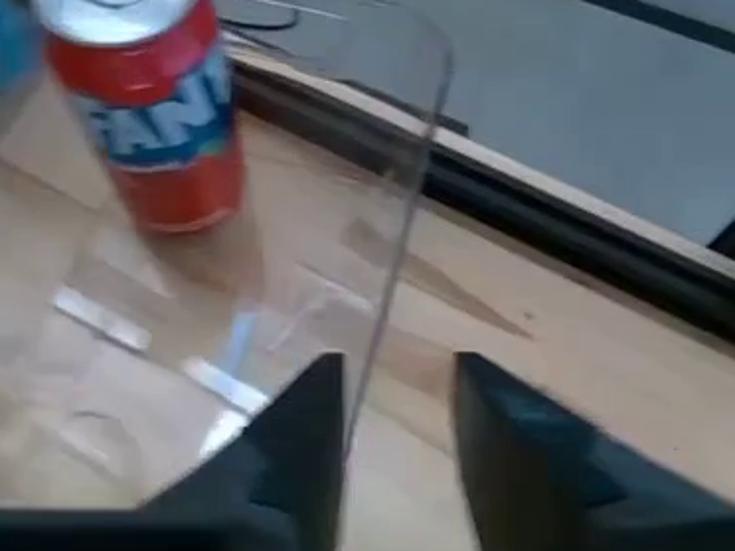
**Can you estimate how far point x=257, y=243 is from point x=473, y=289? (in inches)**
4.3 inches

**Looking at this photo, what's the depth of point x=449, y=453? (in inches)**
10.9 inches

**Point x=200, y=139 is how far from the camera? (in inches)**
10.2 inches

